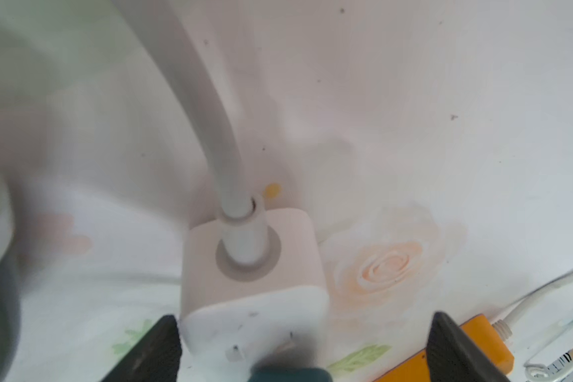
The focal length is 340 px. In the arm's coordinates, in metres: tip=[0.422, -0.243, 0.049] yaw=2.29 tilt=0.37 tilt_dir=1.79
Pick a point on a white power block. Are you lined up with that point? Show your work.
White power block: pixel (254, 286)
Where the gripper would land: (307, 335)
Error right in the picture ≈ -0.012 m
Error up in the picture ≈ 0.021 m
Picture right, in the arm's axes = (cos(yaw), sin(yaw)) = (cos(2.29), sin(2.29)) = (-0.659, 0.752)
Picture up, in the arm's axes = (-sin(yaw), cos(yaw)) = (-0.752, -0.659)
Move = error right × picture right + error up × picture up = -0.012 × (-0.659, 0.752) + 0.021 × (-0.752, -0.659) = (-0.008, -0.023) m
New position = tip + move = (0.422, -0.243) + (-0.008, -0.023) = (0.414, -0.266) m
Length of the move = √((-0.008)² + (-0.023)²) = 0.024 m
Lined up (within 0.02 m)? 0.024 ≥ 0.02, so no
